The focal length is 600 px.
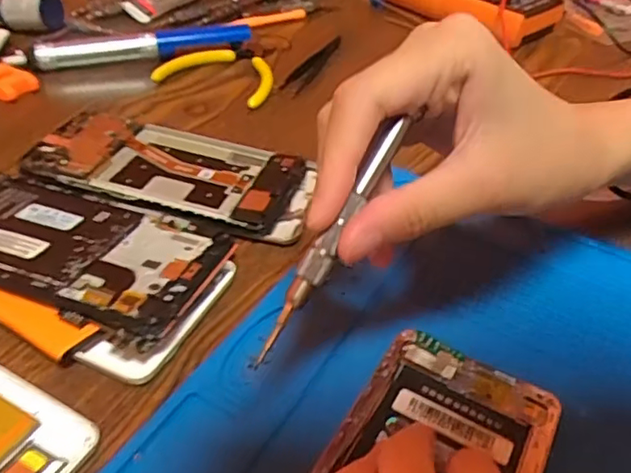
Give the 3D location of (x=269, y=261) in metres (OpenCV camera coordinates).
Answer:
(-0.023, 0.013, 0.300)

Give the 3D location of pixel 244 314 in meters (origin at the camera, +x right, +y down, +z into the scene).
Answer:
(-0.032, 0.035, 0.270)

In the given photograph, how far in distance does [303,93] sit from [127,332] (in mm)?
247

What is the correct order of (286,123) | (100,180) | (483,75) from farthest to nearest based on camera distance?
(286,123)
(100,180)
(483,75)

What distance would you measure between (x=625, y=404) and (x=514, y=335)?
5.2 cm

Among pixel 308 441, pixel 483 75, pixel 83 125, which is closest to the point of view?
pixel 483 75

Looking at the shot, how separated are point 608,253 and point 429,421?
15.6 centimetres

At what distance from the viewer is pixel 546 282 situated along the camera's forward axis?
30.0 centimetres

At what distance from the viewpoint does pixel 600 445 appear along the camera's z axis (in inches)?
9.08

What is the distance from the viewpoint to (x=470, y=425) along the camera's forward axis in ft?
0.748

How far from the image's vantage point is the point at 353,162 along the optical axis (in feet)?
0.629

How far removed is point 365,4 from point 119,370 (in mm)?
481

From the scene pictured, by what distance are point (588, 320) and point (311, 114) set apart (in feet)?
0.755

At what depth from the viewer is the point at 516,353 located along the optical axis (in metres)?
0.262

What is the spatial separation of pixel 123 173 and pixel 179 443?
6.85 inches

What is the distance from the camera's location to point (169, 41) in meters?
0.461

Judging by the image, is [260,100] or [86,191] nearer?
[86,191]

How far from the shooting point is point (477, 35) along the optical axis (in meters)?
0.194

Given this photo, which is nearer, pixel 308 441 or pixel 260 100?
pixel 308 441

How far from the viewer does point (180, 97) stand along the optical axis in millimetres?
427

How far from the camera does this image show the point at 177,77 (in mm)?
439

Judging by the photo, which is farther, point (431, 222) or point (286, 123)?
point (286, 123)

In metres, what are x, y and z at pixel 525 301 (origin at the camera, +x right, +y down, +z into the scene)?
(0.102, 0.032, 0.289)
